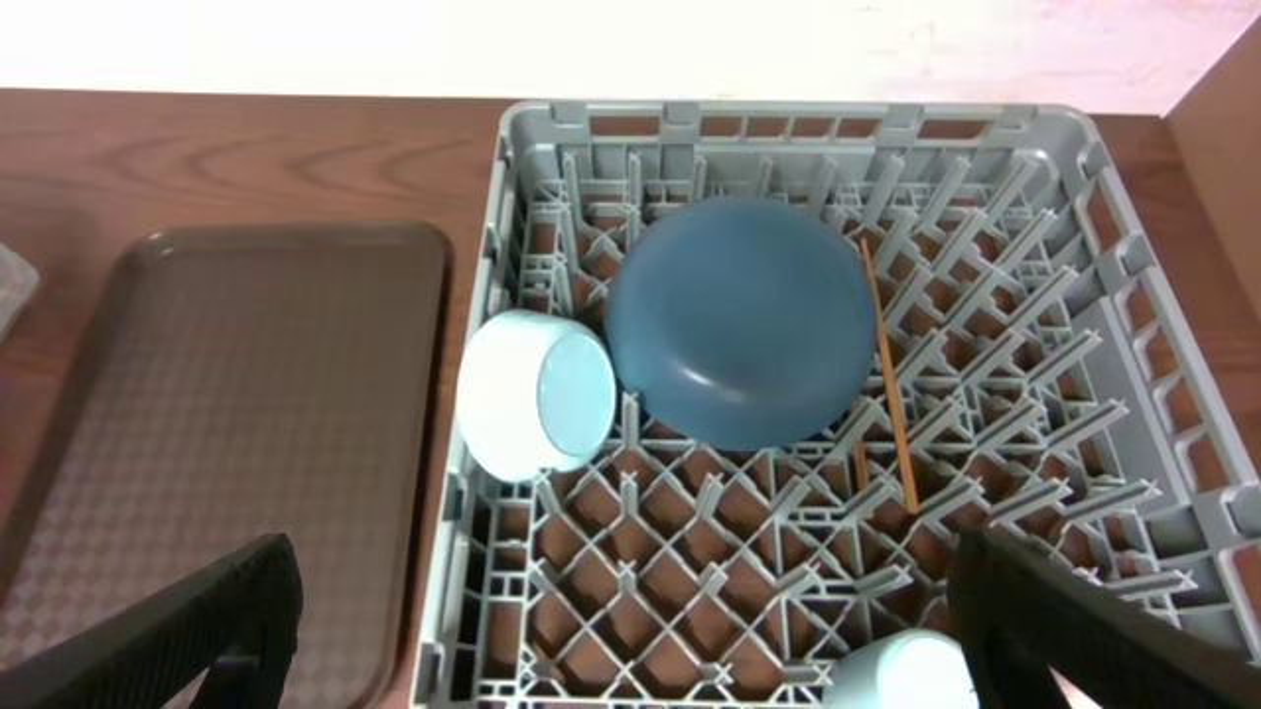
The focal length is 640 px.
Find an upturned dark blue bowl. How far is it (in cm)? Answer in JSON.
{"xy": [745, 314], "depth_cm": 43.0}
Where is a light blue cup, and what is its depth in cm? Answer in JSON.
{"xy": [536, 394], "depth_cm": 39.3}
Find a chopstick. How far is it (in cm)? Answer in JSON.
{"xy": [891, 400], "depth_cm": 48.6}
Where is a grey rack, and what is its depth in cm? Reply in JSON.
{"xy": [1163, 296], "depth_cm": 44.1}
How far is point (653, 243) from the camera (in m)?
0.456
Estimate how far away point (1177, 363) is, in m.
0.428
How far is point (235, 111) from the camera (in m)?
0.678
